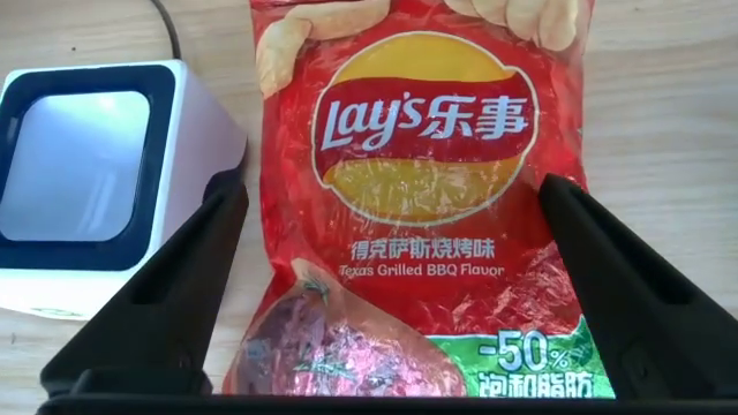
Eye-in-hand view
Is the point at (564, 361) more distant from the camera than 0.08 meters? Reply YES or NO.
YES
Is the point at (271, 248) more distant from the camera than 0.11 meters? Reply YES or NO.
YES
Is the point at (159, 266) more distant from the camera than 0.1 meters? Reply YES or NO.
NO
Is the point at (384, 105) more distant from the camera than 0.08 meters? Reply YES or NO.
YES
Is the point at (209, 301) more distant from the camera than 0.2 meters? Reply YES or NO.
NO
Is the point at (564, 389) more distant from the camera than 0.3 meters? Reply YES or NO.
NO
